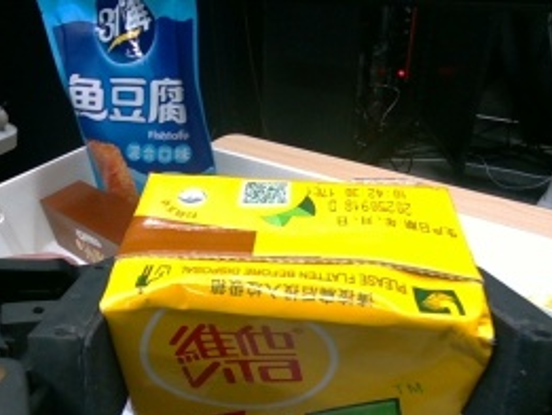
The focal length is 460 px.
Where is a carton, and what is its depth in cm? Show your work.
Position in the image: (301, 318)
Endpoints: (113, 340), (493, 340)
Apparent size = 493 - 113 = 380 px
True size ≈ 5.7 cm
Distance = focal length · true size / apparent size = 460 · 5.7 / 380 = 6.9 cm
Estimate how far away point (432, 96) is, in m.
1.848
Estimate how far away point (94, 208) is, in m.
0.424
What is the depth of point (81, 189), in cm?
45.5
